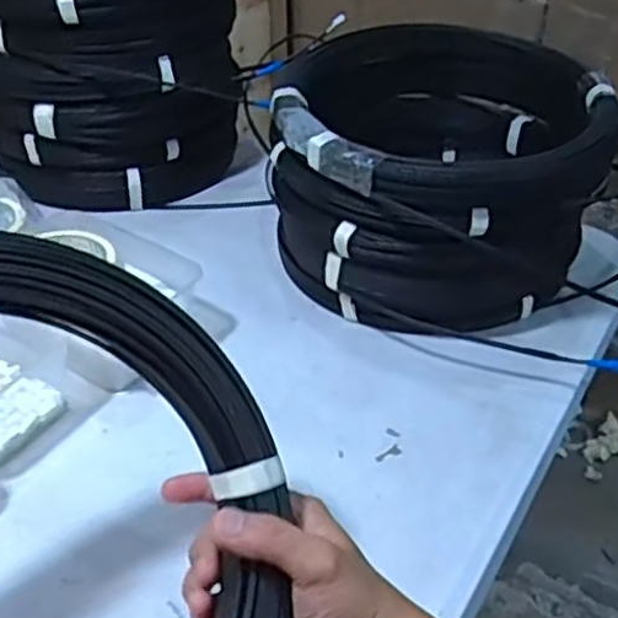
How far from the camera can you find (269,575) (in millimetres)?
417

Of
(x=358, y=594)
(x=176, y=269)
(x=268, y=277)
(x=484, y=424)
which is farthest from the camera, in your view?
(x=268, y=277)

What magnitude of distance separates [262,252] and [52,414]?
28.5cm

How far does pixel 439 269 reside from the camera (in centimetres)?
65.5

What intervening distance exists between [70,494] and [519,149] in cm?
53.4

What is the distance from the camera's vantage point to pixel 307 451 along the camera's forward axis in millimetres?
612

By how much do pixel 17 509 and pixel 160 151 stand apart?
0.428 meters

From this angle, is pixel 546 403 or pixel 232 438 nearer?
pixel 232 438

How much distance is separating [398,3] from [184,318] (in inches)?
46.73

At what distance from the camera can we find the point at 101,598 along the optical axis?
513mm

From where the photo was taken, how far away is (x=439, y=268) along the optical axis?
0.655m

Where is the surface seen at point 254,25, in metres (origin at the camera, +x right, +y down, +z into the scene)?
(-0.103, -0.543, 1.608)

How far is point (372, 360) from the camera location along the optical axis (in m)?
0.688

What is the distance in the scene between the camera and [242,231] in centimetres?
86.6

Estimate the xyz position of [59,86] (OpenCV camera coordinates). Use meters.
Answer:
(-0.241, -0.214, 0.813)

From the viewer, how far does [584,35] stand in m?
1.295

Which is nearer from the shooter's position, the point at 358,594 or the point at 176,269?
the point at 358,594

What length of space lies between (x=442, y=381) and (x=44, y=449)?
0.315 meters

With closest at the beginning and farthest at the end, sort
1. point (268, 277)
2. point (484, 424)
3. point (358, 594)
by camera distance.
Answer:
point (358, 594)
point (484, 424)
point (268, 277)

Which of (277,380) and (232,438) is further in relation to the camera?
(277,380)

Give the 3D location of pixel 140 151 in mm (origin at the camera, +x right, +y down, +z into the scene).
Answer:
(-174, -162, 866)

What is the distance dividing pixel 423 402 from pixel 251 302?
0.198 metres

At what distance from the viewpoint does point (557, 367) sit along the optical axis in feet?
2.239
